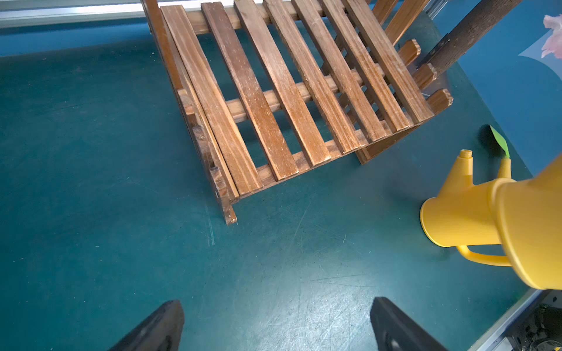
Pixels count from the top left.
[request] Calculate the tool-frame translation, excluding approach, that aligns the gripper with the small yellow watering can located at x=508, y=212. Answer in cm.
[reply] Move the gripper 33.3 cm to the right and 7.2 cm down.
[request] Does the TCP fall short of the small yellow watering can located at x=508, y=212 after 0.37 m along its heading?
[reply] no
